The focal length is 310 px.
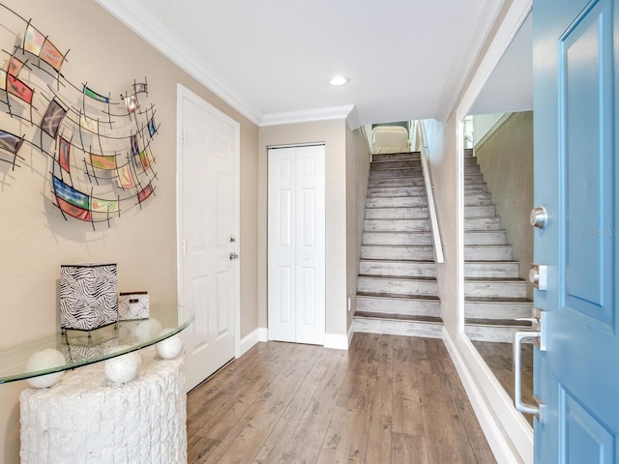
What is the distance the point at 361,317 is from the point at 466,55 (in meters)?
2.64

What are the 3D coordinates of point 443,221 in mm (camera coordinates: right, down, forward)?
(1412, -107, 3295)

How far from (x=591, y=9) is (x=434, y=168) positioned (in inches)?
136

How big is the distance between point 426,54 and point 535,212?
163 centimetres

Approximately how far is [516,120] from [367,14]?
46.2 inches

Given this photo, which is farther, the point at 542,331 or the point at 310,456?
the point at 310,456

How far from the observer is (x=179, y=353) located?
137 centimetres

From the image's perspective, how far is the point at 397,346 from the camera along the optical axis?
3.12 metres

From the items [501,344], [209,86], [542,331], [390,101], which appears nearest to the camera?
[542,331]

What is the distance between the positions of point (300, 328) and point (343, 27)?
262 cm

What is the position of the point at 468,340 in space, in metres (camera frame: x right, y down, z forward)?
(1.20, 0.82, 2.36)

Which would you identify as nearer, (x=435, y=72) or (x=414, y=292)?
(x=435, y=72)

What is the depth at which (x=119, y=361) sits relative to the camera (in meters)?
1.09

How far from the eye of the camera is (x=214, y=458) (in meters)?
1.60

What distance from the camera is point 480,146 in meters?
2.54

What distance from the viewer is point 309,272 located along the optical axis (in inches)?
126

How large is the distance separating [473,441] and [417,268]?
2.39m

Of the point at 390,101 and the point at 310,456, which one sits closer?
the point at 310,456

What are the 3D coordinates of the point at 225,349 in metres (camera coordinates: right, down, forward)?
(-0.72, 1.02, 2.71)

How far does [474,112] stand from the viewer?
7.57 feet

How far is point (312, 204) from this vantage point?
10.5 feet

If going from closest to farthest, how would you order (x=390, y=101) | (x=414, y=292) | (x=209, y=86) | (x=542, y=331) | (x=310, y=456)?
(x=542, y=331), (x=310, y=456), (x=209, y=86), (x=390, y=101), (x=414, y=292)

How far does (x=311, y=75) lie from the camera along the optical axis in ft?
7.78
